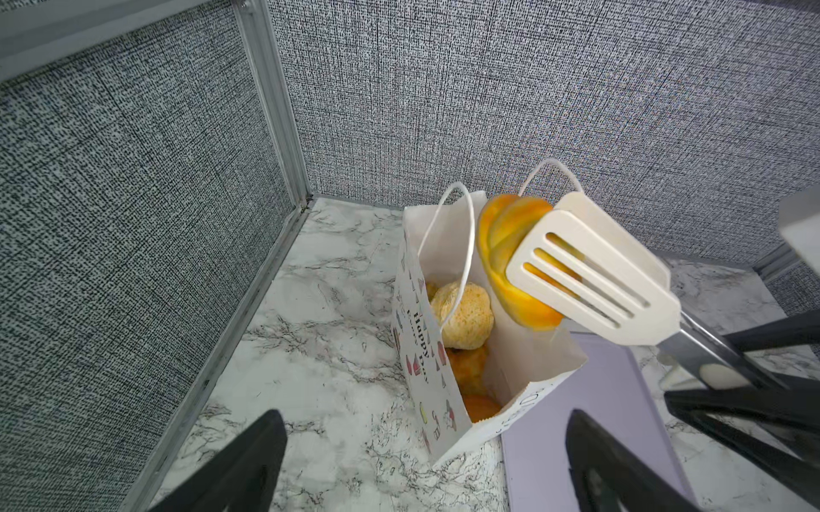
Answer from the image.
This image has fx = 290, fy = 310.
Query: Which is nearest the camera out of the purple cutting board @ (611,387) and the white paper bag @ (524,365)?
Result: white paper bag
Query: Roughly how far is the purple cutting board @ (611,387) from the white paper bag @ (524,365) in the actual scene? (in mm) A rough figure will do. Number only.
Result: 285
